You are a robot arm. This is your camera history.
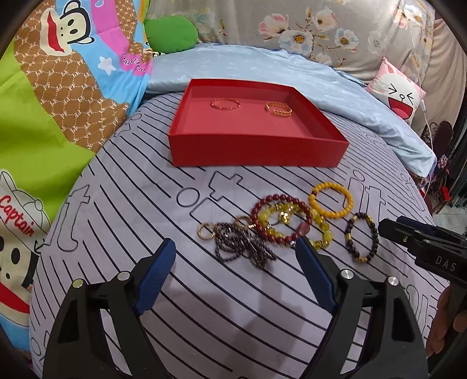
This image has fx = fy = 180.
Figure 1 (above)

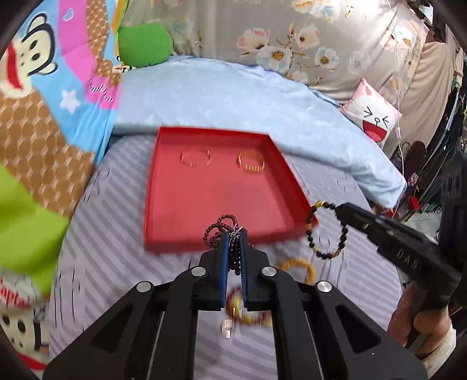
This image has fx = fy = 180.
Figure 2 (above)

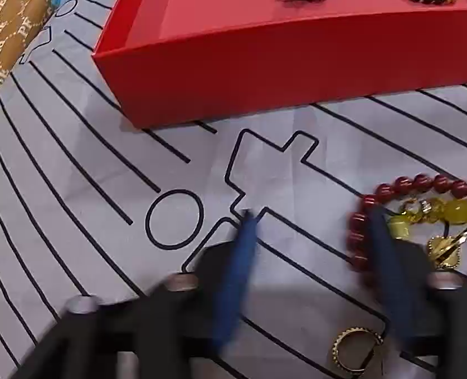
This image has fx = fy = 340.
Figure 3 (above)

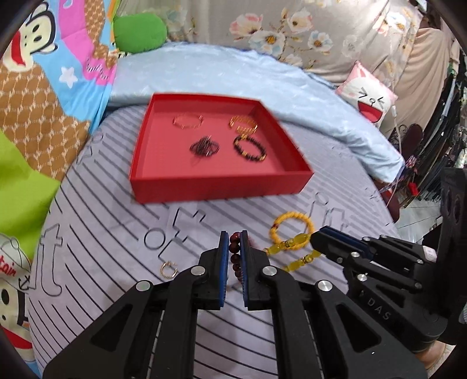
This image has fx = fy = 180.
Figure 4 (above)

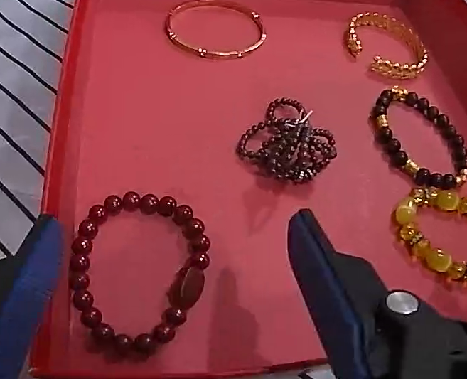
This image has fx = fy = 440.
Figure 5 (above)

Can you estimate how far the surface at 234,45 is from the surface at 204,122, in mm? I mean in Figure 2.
Close to 801mm.
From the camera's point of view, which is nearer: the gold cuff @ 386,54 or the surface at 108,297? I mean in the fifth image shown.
It's the surface at 108,297.
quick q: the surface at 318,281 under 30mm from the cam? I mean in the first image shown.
No
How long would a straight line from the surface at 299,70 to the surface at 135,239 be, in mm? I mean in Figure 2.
They're about 1230mm apart.
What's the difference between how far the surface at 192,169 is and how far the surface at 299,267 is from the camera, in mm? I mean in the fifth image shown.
About 83mm.
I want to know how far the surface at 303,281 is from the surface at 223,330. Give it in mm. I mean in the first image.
I get 85mm.
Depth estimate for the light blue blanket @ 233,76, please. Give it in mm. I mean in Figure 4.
Approximately 509mm.
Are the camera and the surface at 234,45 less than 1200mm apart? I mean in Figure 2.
Yes
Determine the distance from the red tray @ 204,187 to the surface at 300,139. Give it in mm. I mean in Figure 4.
approx 295mm
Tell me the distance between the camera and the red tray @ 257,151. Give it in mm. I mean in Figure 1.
That's 213mm.
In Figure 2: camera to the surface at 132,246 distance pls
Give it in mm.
It's about 211mm away.
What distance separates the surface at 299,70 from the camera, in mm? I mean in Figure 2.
The depth is 916mm.
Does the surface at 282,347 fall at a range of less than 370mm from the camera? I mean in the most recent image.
Yes
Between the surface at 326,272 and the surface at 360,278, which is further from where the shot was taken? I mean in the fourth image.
Probably the surface at 326,272.
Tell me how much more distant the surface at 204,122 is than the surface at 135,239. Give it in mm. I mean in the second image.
It's 169mm deeper.
